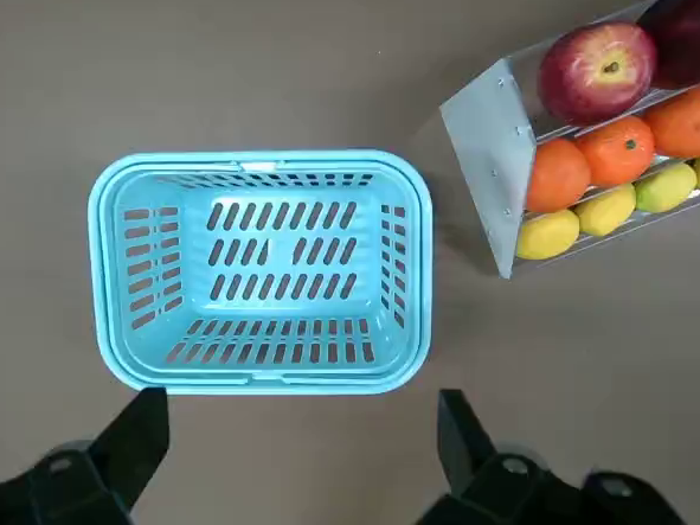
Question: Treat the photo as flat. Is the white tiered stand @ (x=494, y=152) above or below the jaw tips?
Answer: Above

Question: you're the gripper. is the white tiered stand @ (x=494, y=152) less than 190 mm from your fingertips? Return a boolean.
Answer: False

